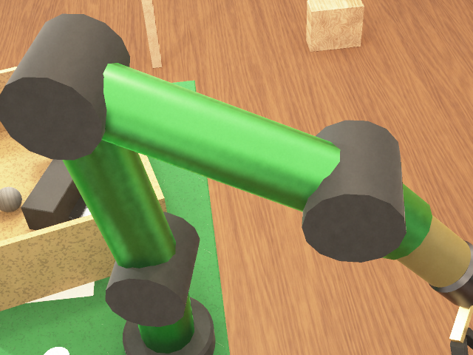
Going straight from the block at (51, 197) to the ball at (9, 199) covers 7.5 centimeters.
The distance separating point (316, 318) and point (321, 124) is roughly 89.3 centimeters.
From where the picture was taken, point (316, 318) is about 192.3 centimeters away.
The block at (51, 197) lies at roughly 97.1 centimeters from the camera.
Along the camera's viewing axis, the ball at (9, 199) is 99.8 centimeters out.
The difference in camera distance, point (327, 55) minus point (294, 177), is 234.5 centimeters.
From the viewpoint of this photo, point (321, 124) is 255.9 centimeters away.
